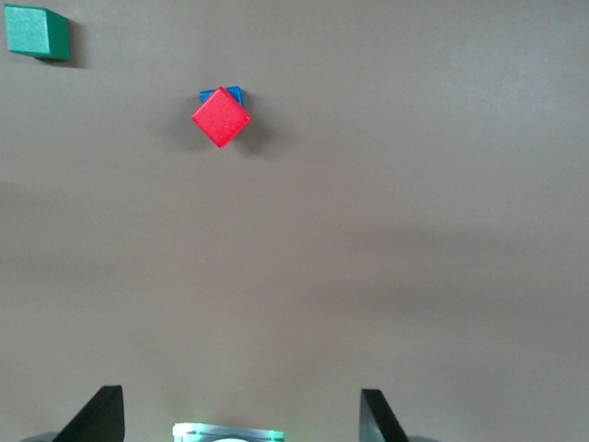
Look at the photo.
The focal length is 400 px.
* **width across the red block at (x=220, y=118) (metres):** 0.051
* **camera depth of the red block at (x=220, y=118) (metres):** 0.455
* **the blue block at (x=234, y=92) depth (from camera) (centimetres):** 48.7
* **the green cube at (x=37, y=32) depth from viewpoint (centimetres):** 46.0
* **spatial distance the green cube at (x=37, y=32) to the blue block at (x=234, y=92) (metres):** 0.234
